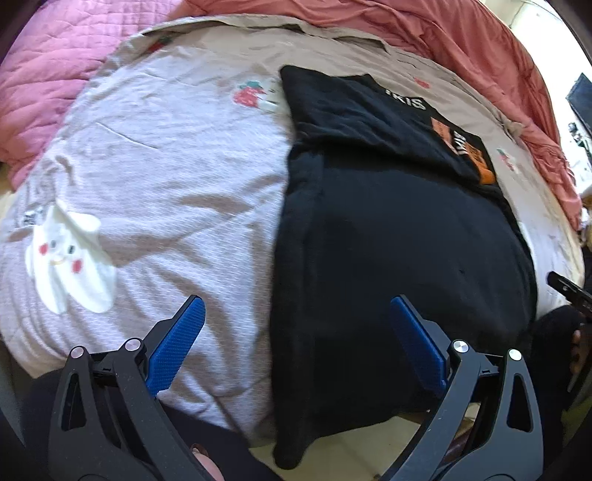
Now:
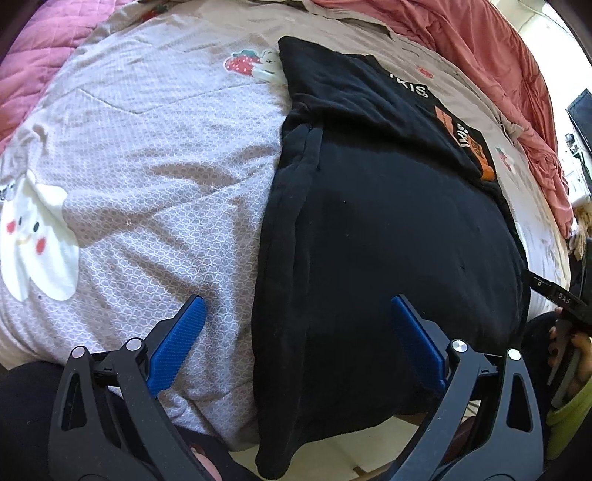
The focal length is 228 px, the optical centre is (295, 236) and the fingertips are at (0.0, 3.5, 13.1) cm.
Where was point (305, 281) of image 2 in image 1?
[312, 291]
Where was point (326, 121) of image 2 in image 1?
[326, 147]
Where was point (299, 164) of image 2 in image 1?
[303, 190]
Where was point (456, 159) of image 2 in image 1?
[452, 169]
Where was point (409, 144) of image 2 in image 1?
[406, 160]
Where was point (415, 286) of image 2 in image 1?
[415, 290]
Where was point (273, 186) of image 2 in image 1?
[282, 211]
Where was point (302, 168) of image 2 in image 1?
[306, 194]
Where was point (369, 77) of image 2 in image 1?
[365, 99]
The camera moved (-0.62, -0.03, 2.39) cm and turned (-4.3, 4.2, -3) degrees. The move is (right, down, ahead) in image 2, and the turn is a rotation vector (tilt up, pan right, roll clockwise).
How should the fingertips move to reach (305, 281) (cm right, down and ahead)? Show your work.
In image 1: (312, 291)
Lens distortion: small
Corrected for the turn = (312, 291) rotated by (4.3, -4.2, 3) degrees = (293, 273)
Disparity in x = 293 - 305 = -12 px
Pixels from centre = 293 - 295 = -2 px
Depth = (focal length · move right - pixels from centre · move ahead) / disparity = (228 · (-0.62) - (-2) · 2.39) / (-12) = (-141.36 - (-4.78)) / (-12) = -136.58 / (-12) = 11.4 cm
Right of the camera = (x - centre x) · depth / focal length = (305 - 295) · 11.4 / 228 = 0.5 cm
Down from the camera = (y - centre y) · depth / focal length = (281 - 236) · 11.4 / 228 = 2.2 cm
From the fingertips = (right, down, depth) - fingertips = (0.5, 2.2, 11.4) - (0.0, 3.5, 13.1) = (0.5, -1.3, -1.7) cm
Between the fingers? maybe
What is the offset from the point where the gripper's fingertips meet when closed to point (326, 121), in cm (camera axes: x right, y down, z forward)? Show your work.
In image 1: (326, 147)
Lens distortion: large, but it has little effect on this depth
Corrected for the turn = (326, 147) rotated by (4.3, -4.2, 3) degrees = (315, 129)
Disparity in x = 315 - 326 = -11 px
Pixels from centre = 315 - 295 = 20 px
Depth = (focal length · move right - pixels from centre · move ahead) / disparity = (228 · (-0.62) - 20 · 2.39) / (-11) = (-141.36 - 47.8) / (-11) = -189.16 / (-11) = 17.2 cm
Right of the camera ≈ 2.6 cm
Down from the camera ≈ -9.6 cm
From the fingertips = (right, down, depth) - fingertips = (2.6, -9.6, 17.2) - (0.0, 3.5, 13.1) = (2.6, -13.1, 4.1) cm
Between the fingers? no
